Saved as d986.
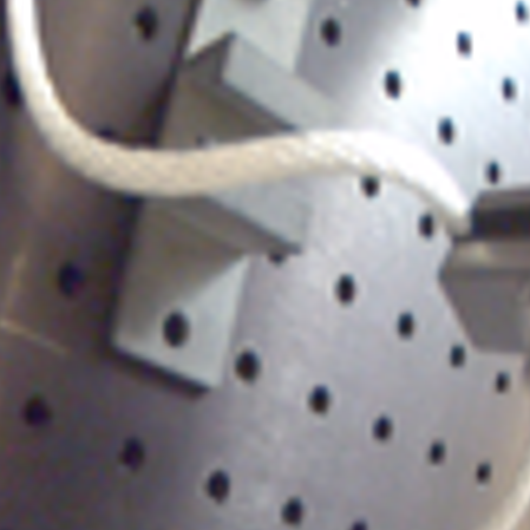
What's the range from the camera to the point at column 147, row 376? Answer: 0.164 m
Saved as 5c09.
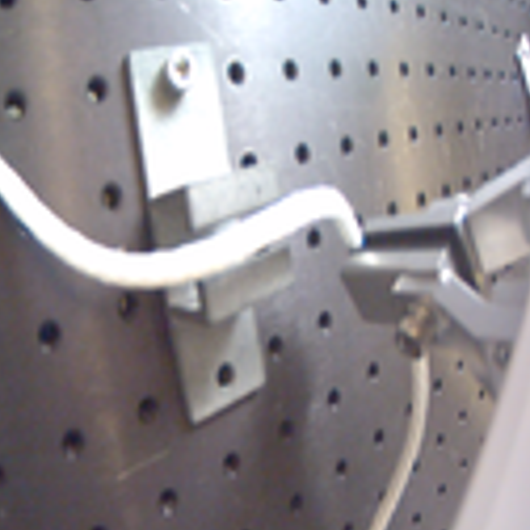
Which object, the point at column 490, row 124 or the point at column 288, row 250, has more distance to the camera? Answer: the point at column 490, row 124
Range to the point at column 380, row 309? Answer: 0.129 m
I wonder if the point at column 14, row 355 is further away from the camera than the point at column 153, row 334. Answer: no
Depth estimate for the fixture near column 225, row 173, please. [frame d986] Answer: 0.123 m
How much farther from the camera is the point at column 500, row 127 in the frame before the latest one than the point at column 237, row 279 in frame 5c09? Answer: 0.113 m
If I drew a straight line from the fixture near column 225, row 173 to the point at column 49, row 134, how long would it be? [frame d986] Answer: 0.037 m
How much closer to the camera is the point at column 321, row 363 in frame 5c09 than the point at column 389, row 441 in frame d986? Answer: 0.032 m
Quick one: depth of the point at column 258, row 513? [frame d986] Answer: 0.180 m
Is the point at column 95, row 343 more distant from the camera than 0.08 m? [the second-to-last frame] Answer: yes
